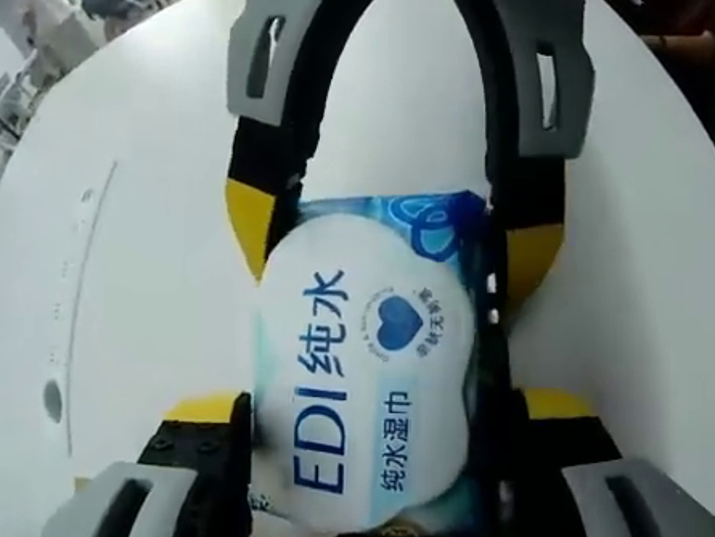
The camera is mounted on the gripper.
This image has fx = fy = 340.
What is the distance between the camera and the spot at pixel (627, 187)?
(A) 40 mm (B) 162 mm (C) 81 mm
(B) 162 mm
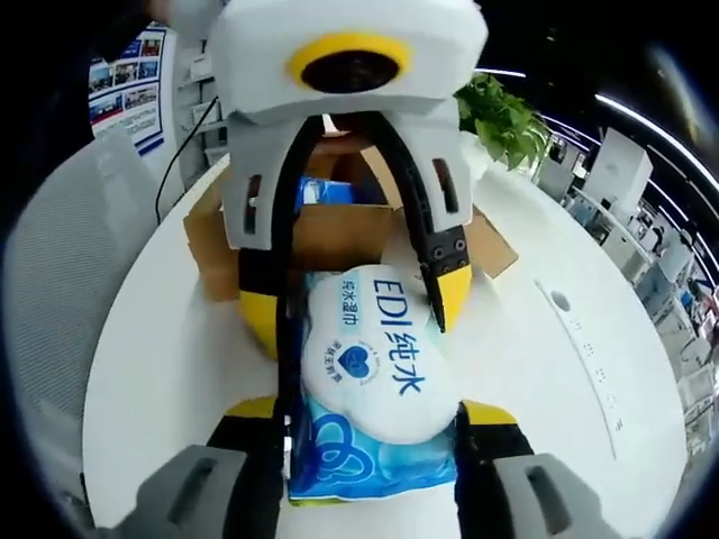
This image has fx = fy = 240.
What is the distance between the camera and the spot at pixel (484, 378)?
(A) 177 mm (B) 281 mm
(A) 177 mm
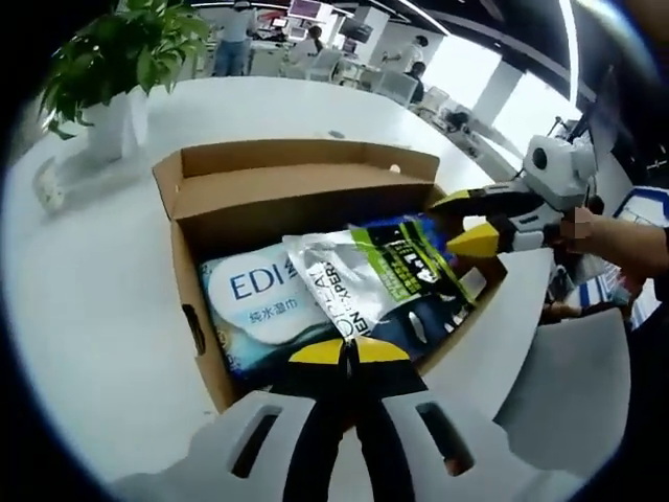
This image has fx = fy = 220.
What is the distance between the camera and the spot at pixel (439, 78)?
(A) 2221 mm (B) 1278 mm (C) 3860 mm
(C) 3860 mm
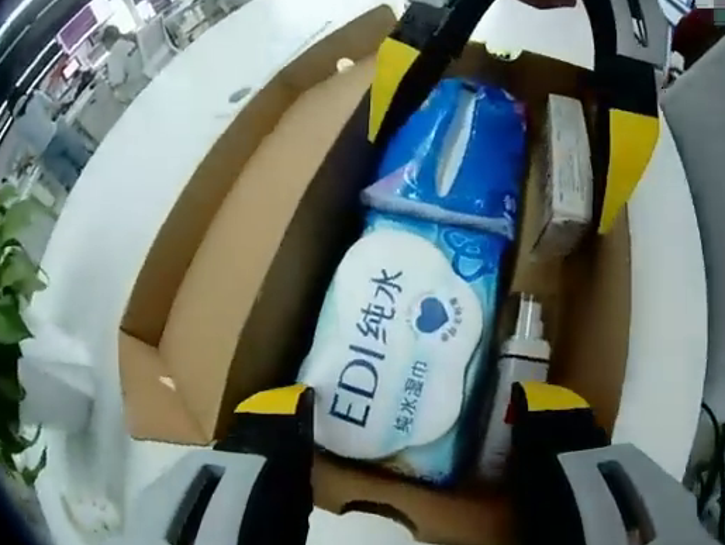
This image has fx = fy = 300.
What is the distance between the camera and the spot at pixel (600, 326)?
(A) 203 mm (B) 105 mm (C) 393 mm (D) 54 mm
(B) 105 mm
